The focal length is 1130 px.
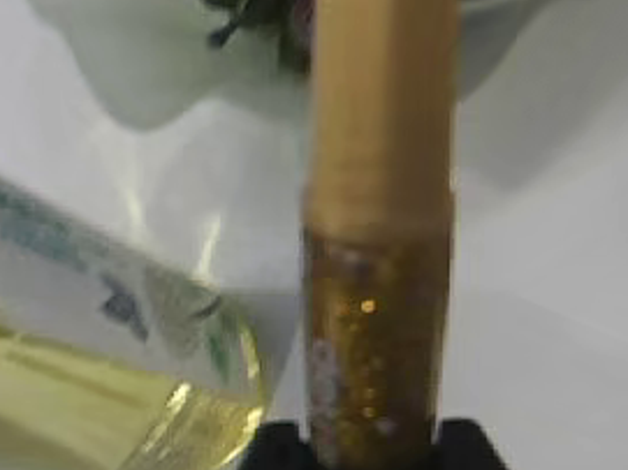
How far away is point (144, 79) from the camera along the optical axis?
362 millimetres

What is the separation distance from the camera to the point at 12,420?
281mm

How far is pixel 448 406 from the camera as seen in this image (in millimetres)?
331

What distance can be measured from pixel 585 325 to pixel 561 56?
0.09 meters

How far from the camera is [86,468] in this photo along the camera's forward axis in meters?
0.32

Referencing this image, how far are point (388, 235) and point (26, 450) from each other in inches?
8.80

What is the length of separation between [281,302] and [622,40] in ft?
0.44

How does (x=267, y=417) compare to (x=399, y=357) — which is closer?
(x=399, y=357)

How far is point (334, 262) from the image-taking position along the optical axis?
0.315 ft

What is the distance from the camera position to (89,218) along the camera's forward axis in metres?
0.42

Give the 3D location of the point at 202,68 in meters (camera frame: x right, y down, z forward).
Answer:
(-0.036, -0.054, 0.369)

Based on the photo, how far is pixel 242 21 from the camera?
379 mm

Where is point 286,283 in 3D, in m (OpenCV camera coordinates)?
(-0.009, 0.016, 0.371)

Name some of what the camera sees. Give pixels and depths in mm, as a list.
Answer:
- gold glitter glue stick (381, 142): 92 mm

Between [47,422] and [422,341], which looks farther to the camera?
[47,422]

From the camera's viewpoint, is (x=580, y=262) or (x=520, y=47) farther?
(x=520, y=47)

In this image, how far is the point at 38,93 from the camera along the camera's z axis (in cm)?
45.7

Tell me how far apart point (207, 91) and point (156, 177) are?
0.239 ft
